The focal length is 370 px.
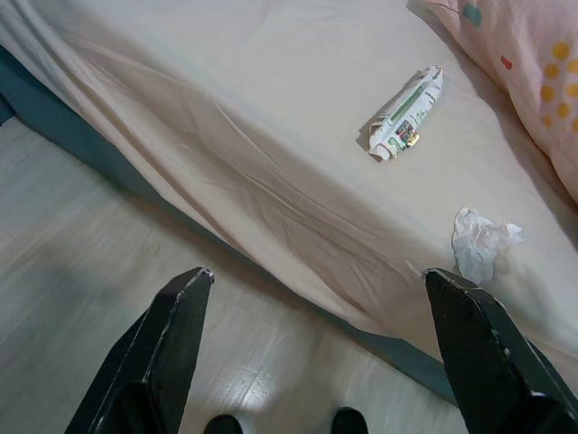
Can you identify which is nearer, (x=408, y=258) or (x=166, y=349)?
(x=166, y=349)

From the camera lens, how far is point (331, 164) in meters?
0.359

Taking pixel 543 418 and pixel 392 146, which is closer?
pixel 543 418

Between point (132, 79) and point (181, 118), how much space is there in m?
0.062

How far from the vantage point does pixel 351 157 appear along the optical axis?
0.368 meters

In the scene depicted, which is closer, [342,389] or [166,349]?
[166,349]

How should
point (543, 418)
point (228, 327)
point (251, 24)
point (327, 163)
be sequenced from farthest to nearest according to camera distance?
point (228, 327) → point (251, 24) → point (327, 163) → point (543, 418)

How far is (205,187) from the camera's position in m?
0.442

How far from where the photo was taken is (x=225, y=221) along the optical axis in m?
0.463

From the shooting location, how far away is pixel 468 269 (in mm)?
353

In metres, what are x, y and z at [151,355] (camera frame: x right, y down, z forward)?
(-0.027, 0.028, 0.072)

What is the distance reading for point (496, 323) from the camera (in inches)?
3.08

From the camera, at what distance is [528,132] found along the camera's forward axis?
0.432 meters

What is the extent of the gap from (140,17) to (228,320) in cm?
51.2

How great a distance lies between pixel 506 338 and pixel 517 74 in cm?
43.2

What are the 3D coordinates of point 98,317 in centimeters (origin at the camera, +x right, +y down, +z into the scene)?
(-33.7, 18.9, 65.5)

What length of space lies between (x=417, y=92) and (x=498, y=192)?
0.467 feet

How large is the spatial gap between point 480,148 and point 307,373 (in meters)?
0.501

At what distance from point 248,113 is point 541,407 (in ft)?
1.079

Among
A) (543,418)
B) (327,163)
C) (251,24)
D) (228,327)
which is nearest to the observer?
(543,418)

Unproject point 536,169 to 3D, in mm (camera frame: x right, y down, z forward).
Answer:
(296, -50, 433)

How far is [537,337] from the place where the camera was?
1.197ft

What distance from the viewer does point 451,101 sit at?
1.428ft
